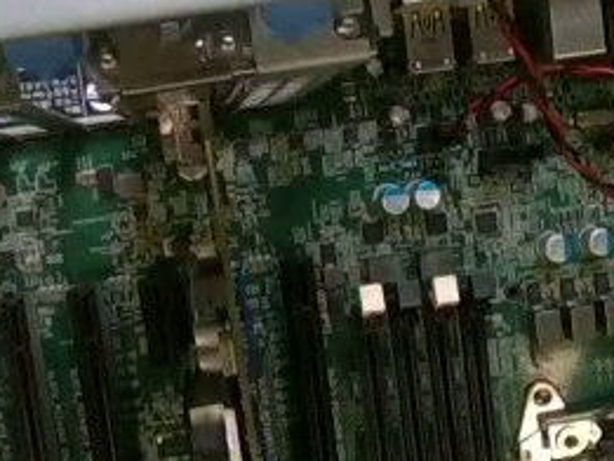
1. What's the distance to point 179,330 from the camera position? A rough figure will do. Say it as you would aloud.
Twenty-seven centimetres
2. Who is nearer to the camera, point 104,24 or point 330,297?
Point 104,24
3. How far is point 532,215 from me, looking through this camera? A rough figure will do. Say it as you would aloud.
Twenty-eight centimetres
4. what is distance of point 309,344 to the camera
A rough figure will do. Say it as you would aloud.
Twenty-seven centimetres
